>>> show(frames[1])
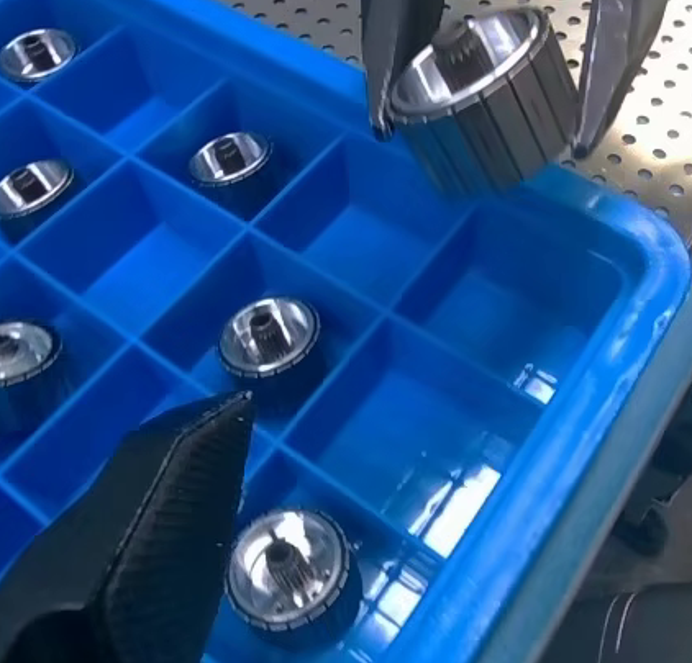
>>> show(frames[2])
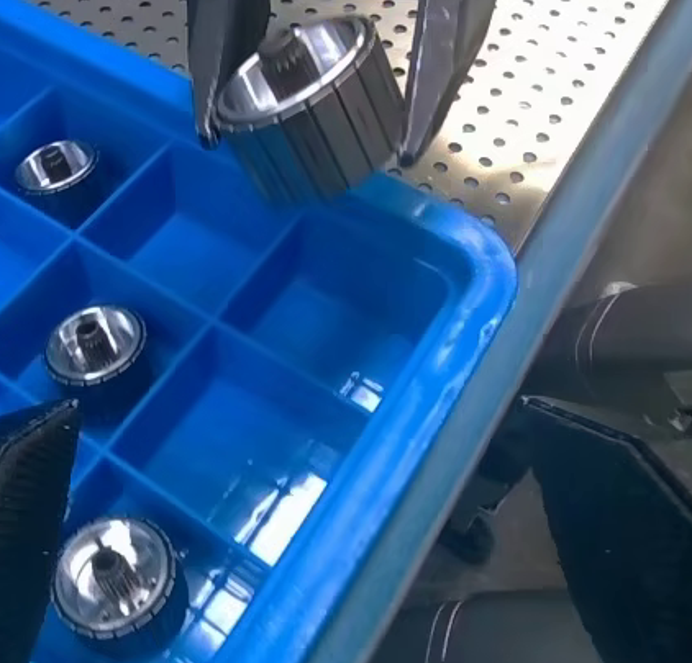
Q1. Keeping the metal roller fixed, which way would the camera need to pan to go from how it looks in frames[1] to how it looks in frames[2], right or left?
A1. right

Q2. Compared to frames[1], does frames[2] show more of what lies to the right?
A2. yes

